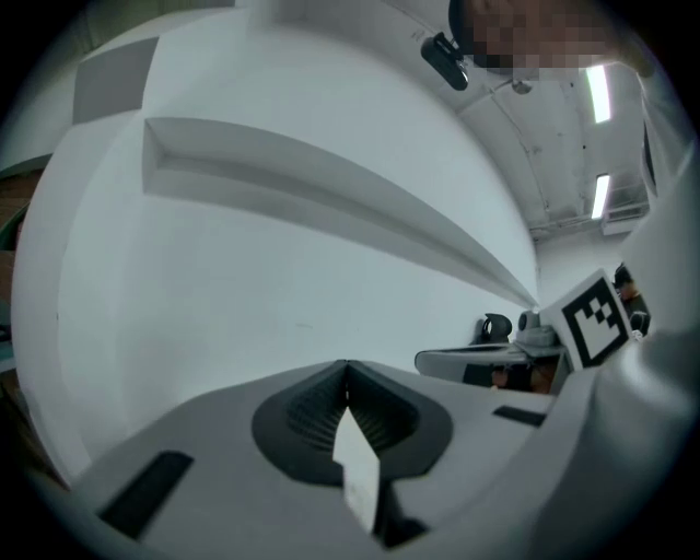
The ledge near (328,185) — depth? In m, please. Answer in a sentence. The depth is 0.478 metres.
Looking at this photo, what's the depth of pixel (288,307)? In m, please. Tell me briefly. Estimated at 0.420 metres.
I'd like the distance from the camera to pixel (482,270). In m, please. Answer in a sentence. The depth is 1.011 metres.
What's the straight distance from the ledge near (328,185) over to pixel (295,323)? In m, please. Tell me briefly. Somewhere around 0.428 metres.
Please give distance of pixel (288,307) from pixel (407,356). In m, please. Tell me briefly. 0.485 metres
Does pixel (407,356) fall at a range of less than 0.3 metres from the camera? No
How much distance separates the camera from pixel (295,323)? In m, please. Tell me briefly. About 0.425 metres from the camera.
How far does pixel (423,329) lie from the point of view of this shot? In m, please. Tell me briefly. Approximately 0.651 metres.
